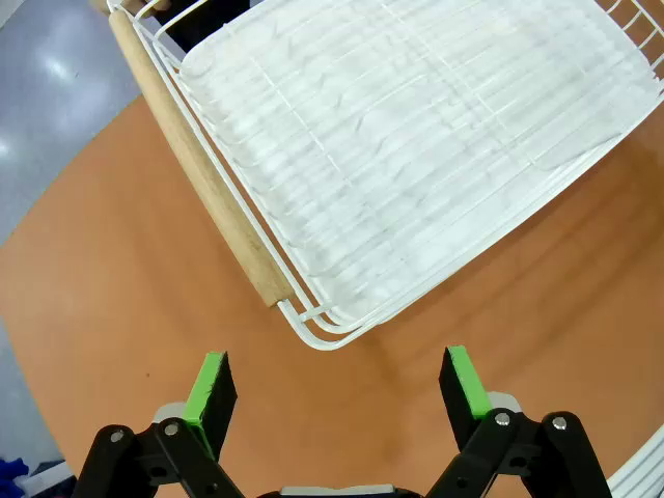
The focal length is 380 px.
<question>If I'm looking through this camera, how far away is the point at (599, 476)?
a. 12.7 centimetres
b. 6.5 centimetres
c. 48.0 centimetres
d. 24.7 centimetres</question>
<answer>b</answer>
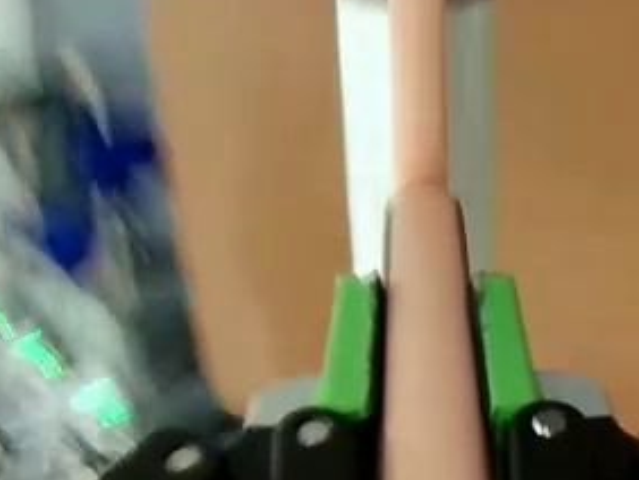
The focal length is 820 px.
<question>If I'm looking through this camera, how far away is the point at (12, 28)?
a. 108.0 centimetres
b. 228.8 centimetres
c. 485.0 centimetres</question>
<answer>c</answer>
